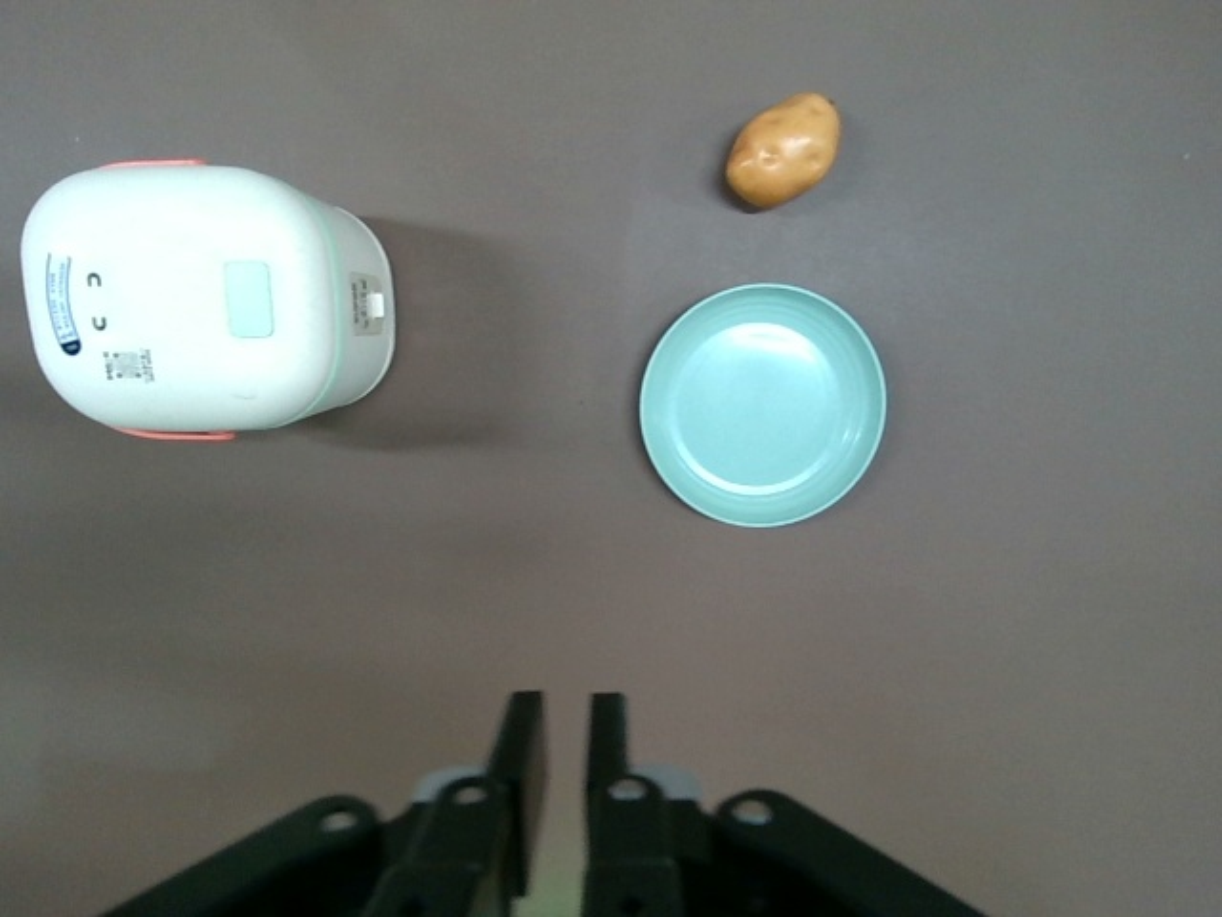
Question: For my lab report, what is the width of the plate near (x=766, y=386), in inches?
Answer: Looks like 7.8 in.

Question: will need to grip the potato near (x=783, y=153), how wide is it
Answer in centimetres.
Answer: roughly 8.8 cm

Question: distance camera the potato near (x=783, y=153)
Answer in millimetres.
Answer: Looks like 534 mm.

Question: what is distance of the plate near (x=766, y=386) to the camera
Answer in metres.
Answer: About 0.607 m from the camera.

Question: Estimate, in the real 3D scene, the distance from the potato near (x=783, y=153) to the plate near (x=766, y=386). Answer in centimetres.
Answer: Approximately 17.9 cm.

